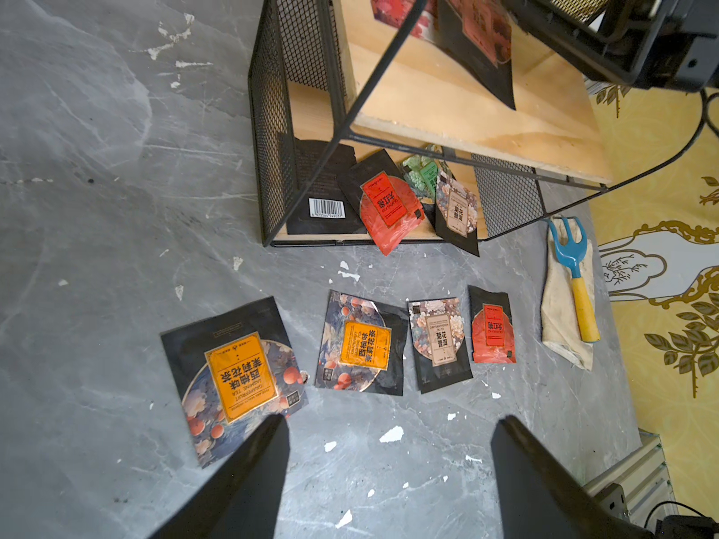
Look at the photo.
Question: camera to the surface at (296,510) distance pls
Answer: 0.241 metres

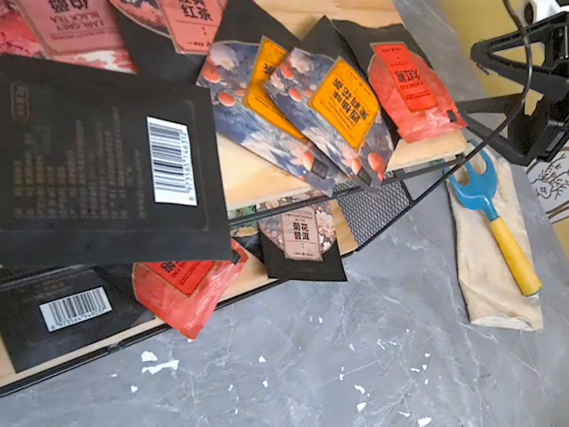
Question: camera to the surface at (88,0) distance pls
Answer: 0.229 metres

